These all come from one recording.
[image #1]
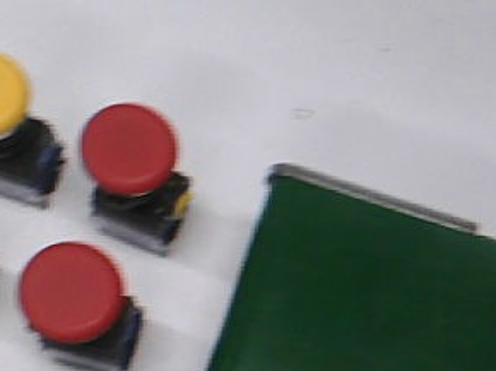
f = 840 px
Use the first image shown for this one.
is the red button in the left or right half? Left.
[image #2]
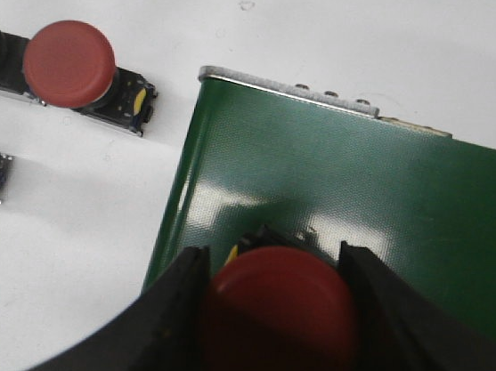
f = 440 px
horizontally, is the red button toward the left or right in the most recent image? Left.
